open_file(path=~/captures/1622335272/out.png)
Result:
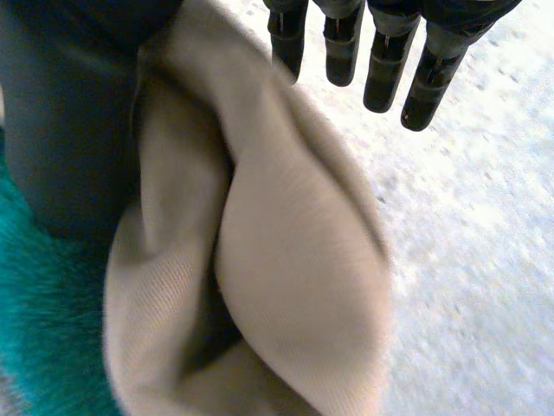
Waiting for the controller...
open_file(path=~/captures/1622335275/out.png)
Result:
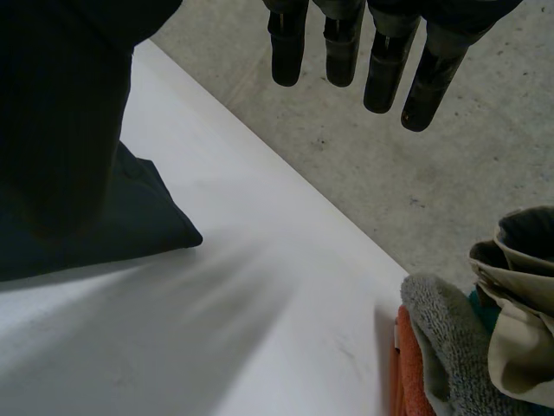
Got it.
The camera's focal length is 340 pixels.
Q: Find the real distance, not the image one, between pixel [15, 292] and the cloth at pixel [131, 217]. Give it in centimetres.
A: 7.8 cm
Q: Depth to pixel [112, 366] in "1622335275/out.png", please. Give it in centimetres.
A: 16.2 cm
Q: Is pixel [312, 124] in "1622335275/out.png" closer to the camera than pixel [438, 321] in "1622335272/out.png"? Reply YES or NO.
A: NO
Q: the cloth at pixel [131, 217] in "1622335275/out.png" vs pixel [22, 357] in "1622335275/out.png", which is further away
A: The cloth at pixel [131, 217] in "1622335275/out.png"
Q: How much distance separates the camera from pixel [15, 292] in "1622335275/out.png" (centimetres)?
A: 15.9 cm
